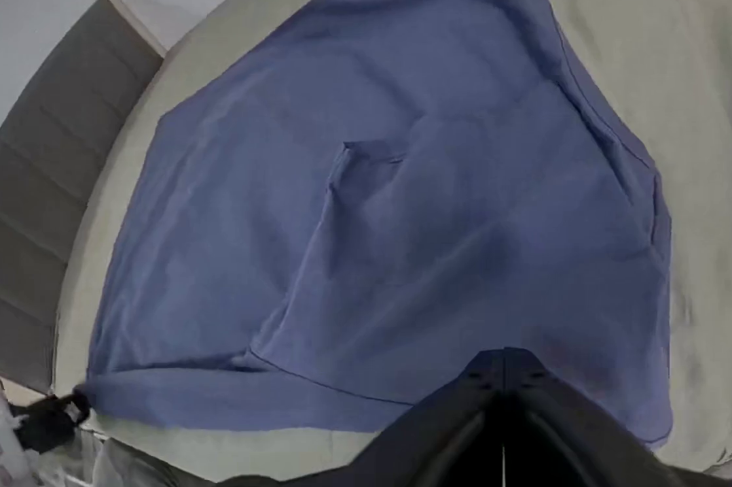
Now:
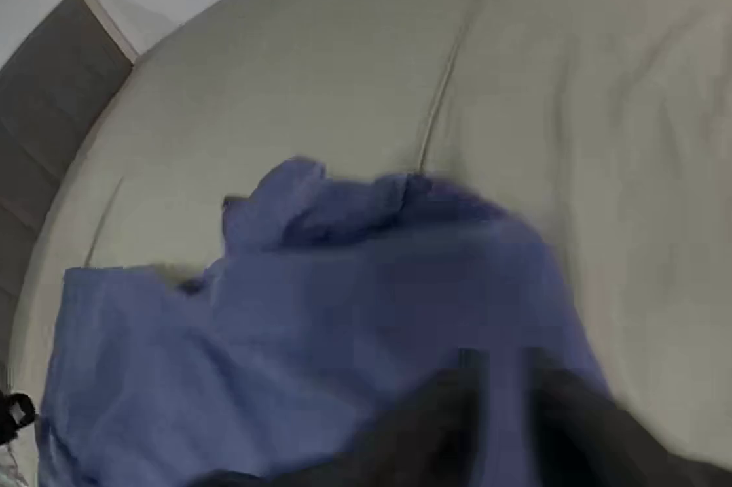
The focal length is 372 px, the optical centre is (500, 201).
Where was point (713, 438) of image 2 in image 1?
[652, 61]
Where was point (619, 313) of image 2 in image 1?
[572, 15]
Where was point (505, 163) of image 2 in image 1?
out of view
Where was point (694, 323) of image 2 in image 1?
[622, 14]
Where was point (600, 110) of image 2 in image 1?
out of view
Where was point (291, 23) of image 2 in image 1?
out of view
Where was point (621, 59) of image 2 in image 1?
out of view
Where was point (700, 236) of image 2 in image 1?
out of view
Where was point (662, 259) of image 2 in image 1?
out of view
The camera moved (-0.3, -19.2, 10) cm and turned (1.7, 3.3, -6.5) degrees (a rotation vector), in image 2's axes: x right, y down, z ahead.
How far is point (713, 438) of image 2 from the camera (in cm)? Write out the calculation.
Same point in image 1: (652, 61)
Lens distortion: too large to triangulate
Depth ≈ 13.7 cm
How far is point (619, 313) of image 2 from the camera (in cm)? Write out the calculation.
Same point in image 1: (572, 15)
Lens distortion: too large to triangulate
Depth ≈ 17.9 cm
